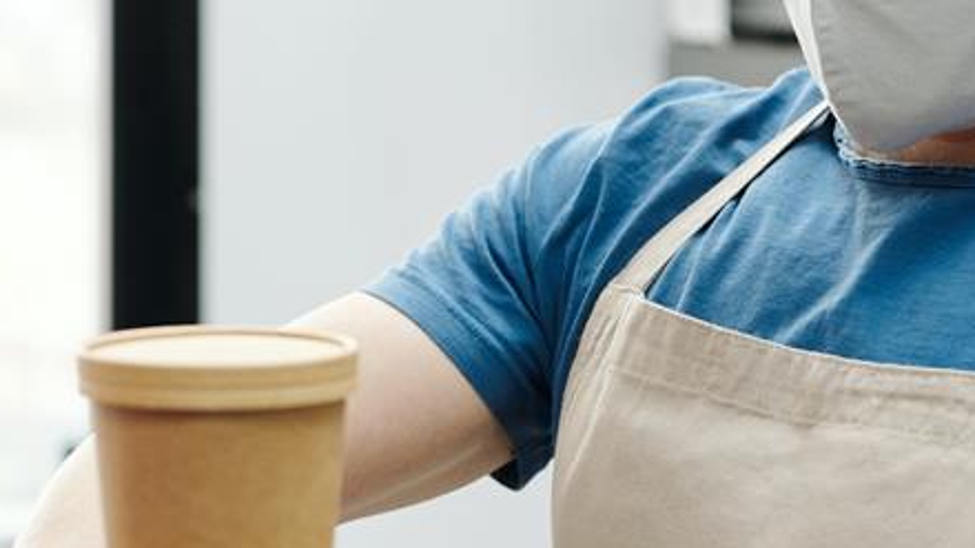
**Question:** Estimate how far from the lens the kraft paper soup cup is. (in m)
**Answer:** 1.35 meters

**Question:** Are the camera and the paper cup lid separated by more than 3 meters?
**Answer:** No

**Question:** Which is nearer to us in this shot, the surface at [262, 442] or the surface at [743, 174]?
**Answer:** The surface at [262, 442]

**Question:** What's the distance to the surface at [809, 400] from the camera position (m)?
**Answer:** 1.75 meters

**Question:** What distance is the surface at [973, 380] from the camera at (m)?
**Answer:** 1.71 meters

